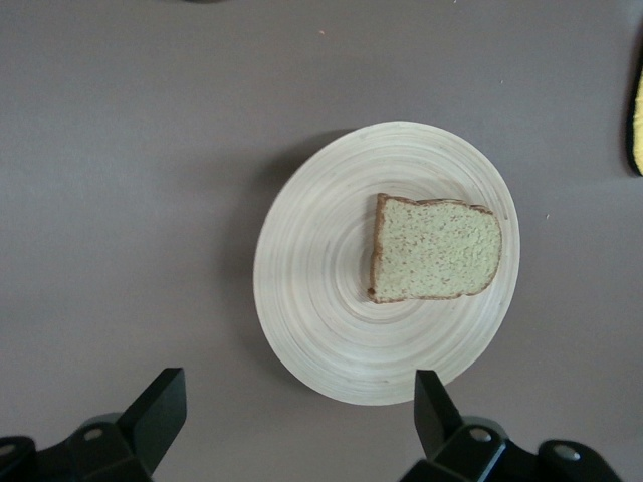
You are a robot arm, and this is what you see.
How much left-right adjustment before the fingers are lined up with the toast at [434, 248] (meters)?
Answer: Right by 0.129m
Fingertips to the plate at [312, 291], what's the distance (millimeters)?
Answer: 243mm
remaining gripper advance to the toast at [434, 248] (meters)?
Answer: 0.263m
